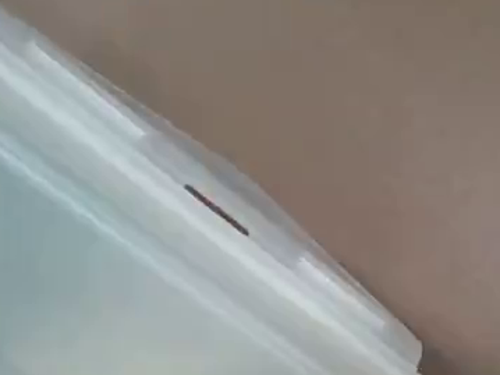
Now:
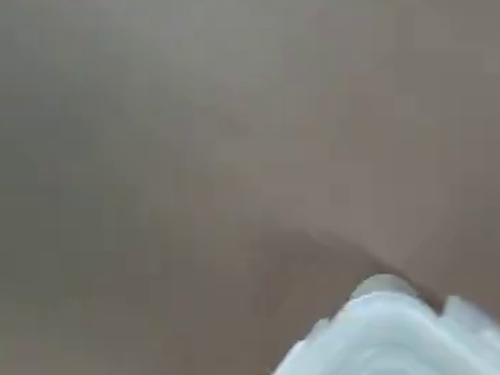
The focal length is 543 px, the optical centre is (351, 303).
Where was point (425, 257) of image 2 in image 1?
[104, 58]
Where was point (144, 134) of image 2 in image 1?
out of view
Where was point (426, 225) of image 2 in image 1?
[102, 17]
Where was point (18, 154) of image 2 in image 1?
out of view
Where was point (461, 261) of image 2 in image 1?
[148, 65]
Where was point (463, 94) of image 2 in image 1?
out of view
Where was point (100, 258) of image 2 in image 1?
out of view
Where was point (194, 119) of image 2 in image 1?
out of view
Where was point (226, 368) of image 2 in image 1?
out of view
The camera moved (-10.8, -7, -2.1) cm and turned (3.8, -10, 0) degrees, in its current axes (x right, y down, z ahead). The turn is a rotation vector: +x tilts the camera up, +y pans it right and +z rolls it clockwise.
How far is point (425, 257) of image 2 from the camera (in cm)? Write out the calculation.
Match in image 1: (104, 58)
Lens distortion: small
Without the rotation = (104, 58) rotated by (-3.8, 10, 0) degrees = (216, 113)
Parallax in x = 216 − 425 = -209 px
Pixels from centre = 216 − 351 = -135 px
Depth = (focal length × move right − pixels from centre × move ahead) / parallax = (543 × (-10.8) − (-135) × (-2.1)) / (-209) = (-5864.4 − 283.5) / (-209) = -6147.9 / (-209) = 29.4 cm
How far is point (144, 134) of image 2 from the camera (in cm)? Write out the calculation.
Match in image 1: out of view, so can't triangulate
Estimated depth ≈ 28.4 cm
